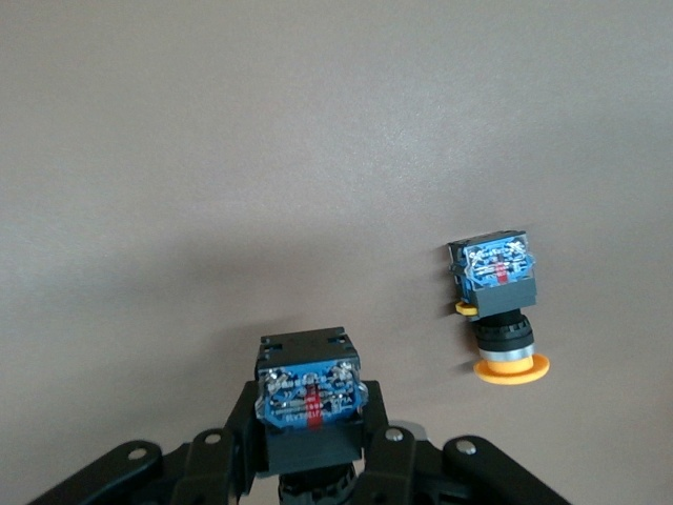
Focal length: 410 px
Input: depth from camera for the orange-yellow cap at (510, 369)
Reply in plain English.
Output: The range from the camera to the orange-yellow cap at (510, 369) is 209 millimetres.
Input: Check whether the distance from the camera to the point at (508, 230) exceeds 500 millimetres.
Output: No
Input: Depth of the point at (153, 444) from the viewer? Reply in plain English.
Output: Measured from the camera, the point at (153, 444) is 113 millimetres away.
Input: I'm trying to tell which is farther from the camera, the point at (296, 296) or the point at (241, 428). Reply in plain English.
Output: In this photo, of the point at (296, 296) and the point at (241, 428), the more distant one is the point at (296, 296).
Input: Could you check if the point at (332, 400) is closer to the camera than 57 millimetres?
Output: No
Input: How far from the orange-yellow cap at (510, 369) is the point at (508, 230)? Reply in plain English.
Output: The vector from the point at (508, 230) to the orange-yellow cap at (510, 369) has a length of 76 millimetres.
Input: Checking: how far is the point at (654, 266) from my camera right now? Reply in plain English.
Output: The depth of the point at (654, 266) is 237 millimetres.
